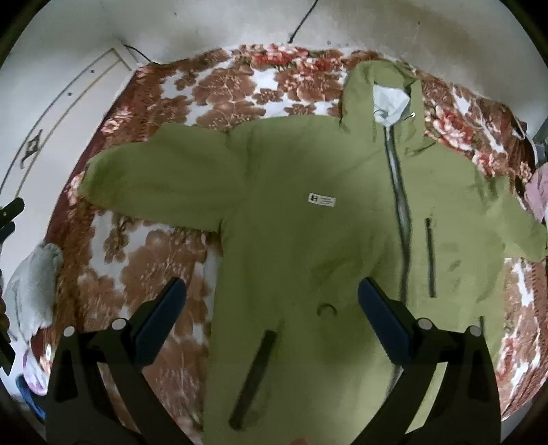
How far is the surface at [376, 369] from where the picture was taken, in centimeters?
Its depth is about 24.8 centimeters.

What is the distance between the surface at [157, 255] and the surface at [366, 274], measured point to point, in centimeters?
About 37.8 centimeters, straight-line.

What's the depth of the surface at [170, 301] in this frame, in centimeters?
Close to 9.0 centimeters.

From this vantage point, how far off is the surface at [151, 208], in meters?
Looks like 0.388 meters.

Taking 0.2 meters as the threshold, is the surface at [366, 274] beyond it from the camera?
yep

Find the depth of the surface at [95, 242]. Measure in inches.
That's 14.7 inches.

